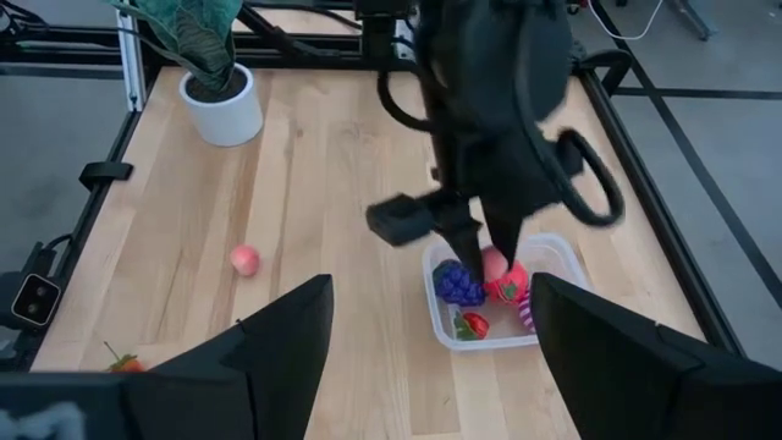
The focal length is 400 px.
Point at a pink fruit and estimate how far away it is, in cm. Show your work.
Position in the image: (246, 258)
Endpoints: (234, 249), (256, 270)
Apparent size = sqrt((256 - 234)^2 + (270 - 249)^2) = 30 px
True size ≈ 3.4 cm
Distance = focal length * true size / apparent size = 400 * 3.4 / 30 = 45.3 cm
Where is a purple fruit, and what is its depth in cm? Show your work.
Position in the image: (457, 289)
Endpoints: (436, 267), (475, 305)
Apparent size = sqrt((475 - 436)^2 + (305 - 267)^2) = 54 px
True size ≈ 5.9 cm
Distance = focal length * true size / apparent size = 400 * 5.9 / 54 = 43.7 cm
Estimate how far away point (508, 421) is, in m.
0.391
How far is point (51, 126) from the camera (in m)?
1.621
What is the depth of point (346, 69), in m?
0.676
